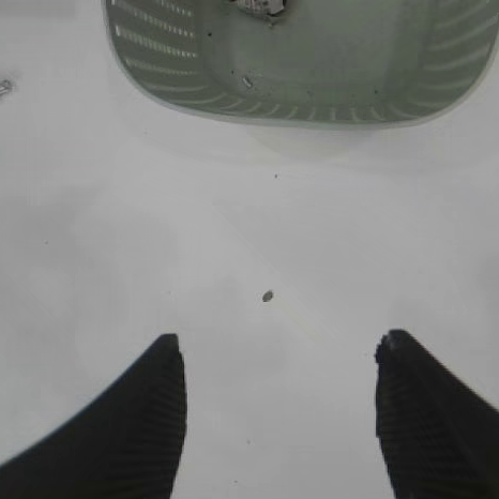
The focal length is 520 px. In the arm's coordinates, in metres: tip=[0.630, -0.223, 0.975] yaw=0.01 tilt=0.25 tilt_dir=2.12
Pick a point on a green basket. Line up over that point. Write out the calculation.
Green basket: at (302, 64)
Spot straight below the gripper: (313, 213)
Gap right in the picture ≈ -0.007 m
Gap up in the picture ≈ 0.081 m
Picture right, in the arm's axes = (cos(yaw), sin(yaw)) = (cos(0.01), sin(0.01)) = (1.000, 0.010)
Picture up, in the arm's axes = (-sin(yaw), cos(yaw)) = (-0.010, 1.000)
Move = gap right * picture right + gap up * picture up = -0.007 * (1.000, 0.010) + 0.081 * (-0.010, 1.000) = (-0.008, 0.081) m
Goal = tip + move = (0.630, -0.223) + (-0.008, 0.081) = (0.622, -0.142) m
Length of the move = sqrt((-0.008)^2 + 0.081^2) = 0.081 m
Lined up to begin with (within 0.02 m)? 0.081 >= 0.02, so no
